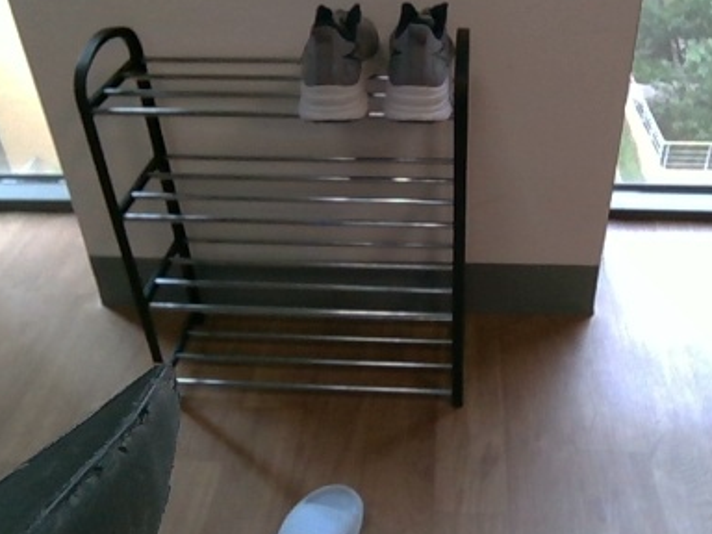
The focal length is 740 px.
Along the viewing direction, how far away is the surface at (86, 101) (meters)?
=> 0.926 meters
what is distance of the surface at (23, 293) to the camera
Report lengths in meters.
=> 1.396 meters
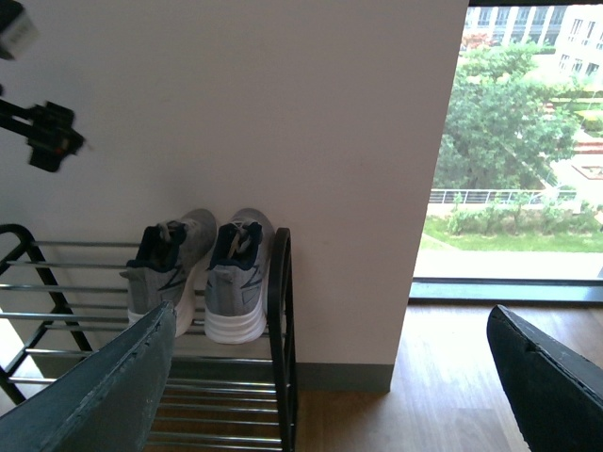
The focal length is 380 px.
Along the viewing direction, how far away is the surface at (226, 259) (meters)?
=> 0.454 meters
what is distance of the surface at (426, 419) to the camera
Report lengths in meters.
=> 0.909 meters
